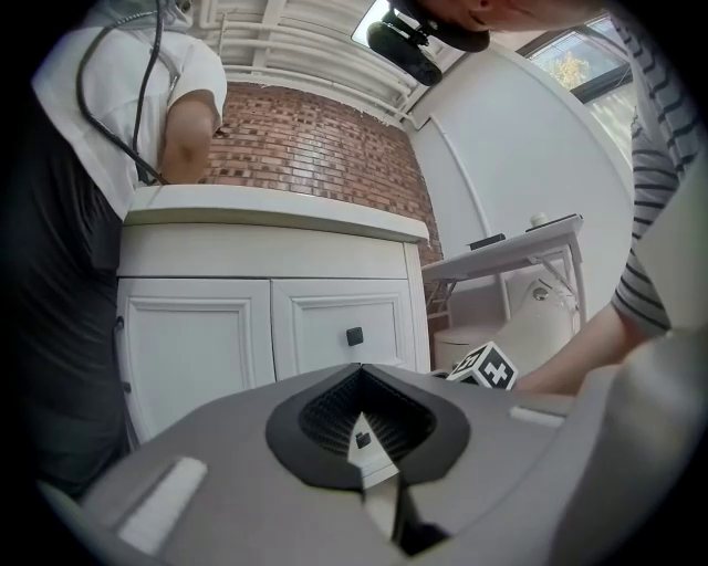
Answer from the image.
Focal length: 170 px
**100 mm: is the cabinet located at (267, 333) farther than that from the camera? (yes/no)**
yes

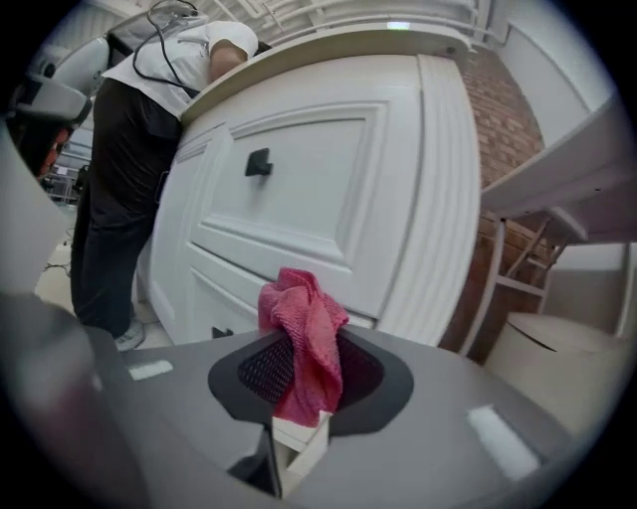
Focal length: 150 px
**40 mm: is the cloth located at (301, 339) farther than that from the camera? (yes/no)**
yes

